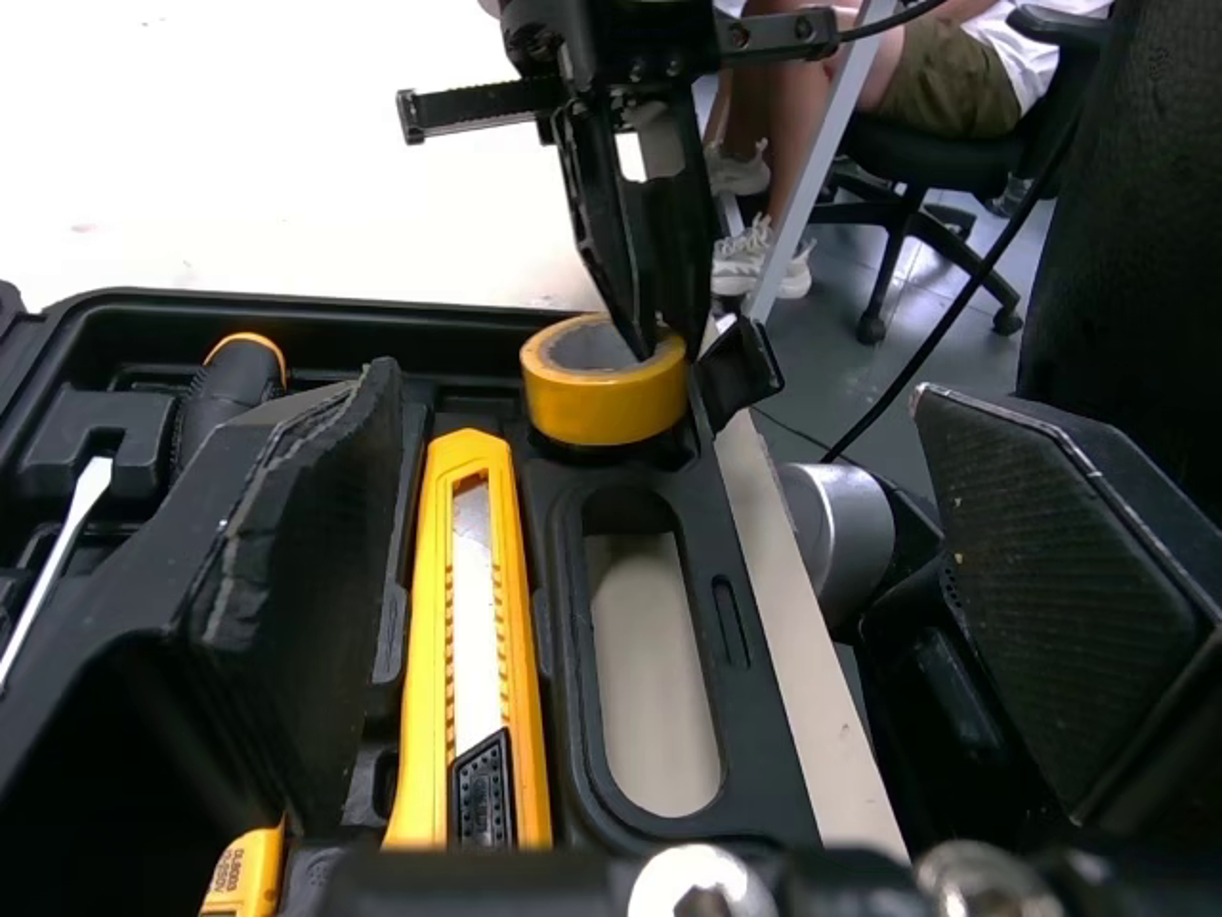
the tape roll at (592, 396) width estimate (cm): 4.4
the tool case at (96, 371) ↔ the tape roll at (592, 396) distance (cm): 15.0
